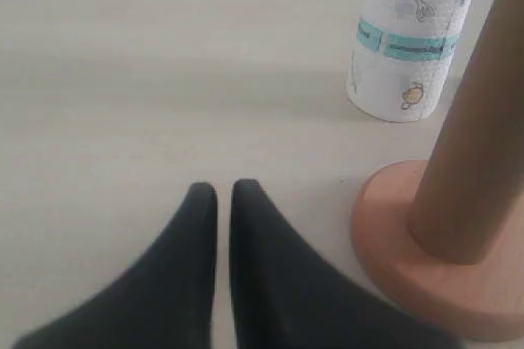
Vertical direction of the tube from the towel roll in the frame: down
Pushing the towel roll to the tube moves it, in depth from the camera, closer
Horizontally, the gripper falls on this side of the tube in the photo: left
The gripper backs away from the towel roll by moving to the left.
